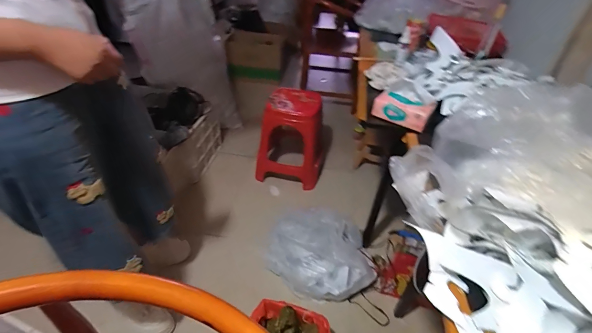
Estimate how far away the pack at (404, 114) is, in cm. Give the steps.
Edge pixels: (372, 104), (429, 117)
True span: about 14.5 cm
Span in the image = sqrt((429 - 372)^2 + (117 - 104)^2) = 58 px
Focal length: about 300 px
Depth = focal length * true span / span in the image = 300 * 14.5 / 58 = 75.0 cm
